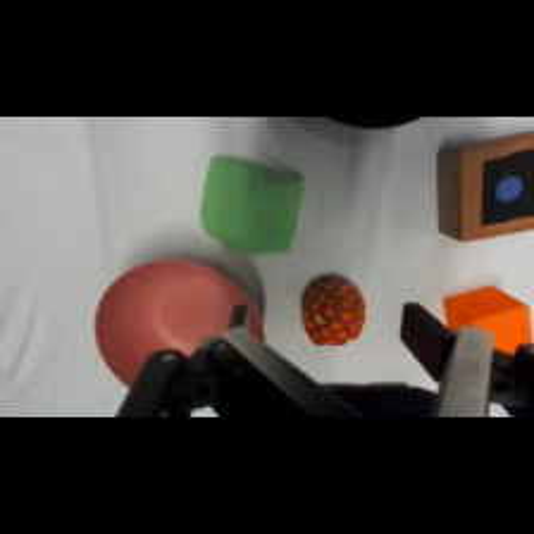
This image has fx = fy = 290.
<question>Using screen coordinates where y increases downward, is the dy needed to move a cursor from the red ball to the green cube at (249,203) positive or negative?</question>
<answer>Negative</answer>
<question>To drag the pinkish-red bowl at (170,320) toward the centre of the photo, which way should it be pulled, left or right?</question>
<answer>Right</answer>
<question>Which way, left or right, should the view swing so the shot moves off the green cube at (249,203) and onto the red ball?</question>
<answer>Right</answer>
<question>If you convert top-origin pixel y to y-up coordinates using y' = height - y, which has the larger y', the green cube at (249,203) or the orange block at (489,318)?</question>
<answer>The green cube</answer>
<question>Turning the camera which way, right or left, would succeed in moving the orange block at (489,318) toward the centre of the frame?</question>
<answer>Right</answer>
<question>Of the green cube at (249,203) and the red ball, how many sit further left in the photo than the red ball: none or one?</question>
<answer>One</answer>
